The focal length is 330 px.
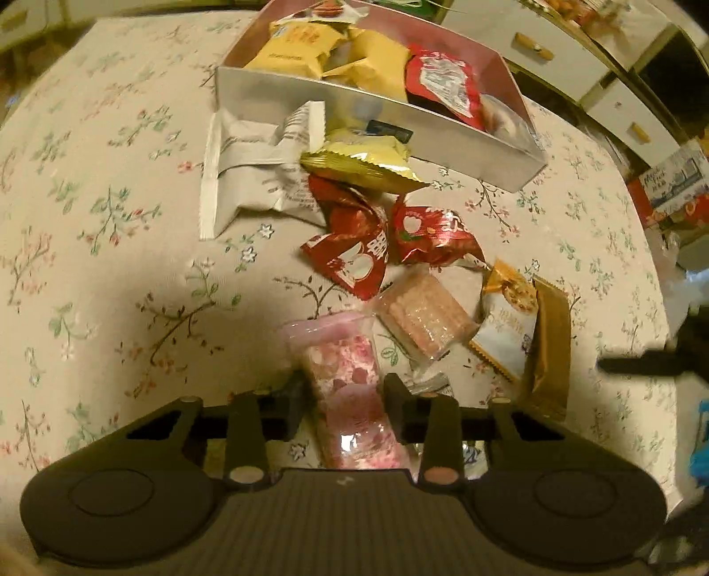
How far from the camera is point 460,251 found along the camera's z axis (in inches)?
7.13

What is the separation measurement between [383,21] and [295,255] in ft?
0.975

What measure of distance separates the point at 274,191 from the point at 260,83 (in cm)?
8.6

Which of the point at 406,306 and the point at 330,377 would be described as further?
the point at 406,306

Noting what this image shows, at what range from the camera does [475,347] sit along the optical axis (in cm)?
17.7

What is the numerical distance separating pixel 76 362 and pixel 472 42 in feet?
1.478

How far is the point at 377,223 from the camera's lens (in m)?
0.158

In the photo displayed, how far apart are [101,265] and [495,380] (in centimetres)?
24.4

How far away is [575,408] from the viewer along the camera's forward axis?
0.197m

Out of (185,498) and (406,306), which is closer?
(185,498)

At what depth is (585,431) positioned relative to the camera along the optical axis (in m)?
0.193

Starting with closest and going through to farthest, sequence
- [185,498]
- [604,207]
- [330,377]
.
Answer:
1. [185,498]
2. [330,377]
3. [604,207]

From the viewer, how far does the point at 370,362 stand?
0.142 metres

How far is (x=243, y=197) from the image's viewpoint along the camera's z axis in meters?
0.156

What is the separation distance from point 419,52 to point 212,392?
13.29 inches

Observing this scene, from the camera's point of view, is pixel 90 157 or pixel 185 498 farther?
pixel 90 157

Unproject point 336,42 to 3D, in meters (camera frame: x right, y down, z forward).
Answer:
(-0.007, -0.216, 0.212)

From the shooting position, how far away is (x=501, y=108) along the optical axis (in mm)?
208

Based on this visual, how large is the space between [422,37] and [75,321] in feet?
1.337

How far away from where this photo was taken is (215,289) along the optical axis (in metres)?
0.165

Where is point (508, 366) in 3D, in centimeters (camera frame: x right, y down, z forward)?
(9.9, 3.9, 18.0)

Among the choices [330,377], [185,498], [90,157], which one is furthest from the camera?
[90,157]

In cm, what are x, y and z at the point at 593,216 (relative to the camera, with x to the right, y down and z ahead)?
(27.4, -9.5, 27.7)
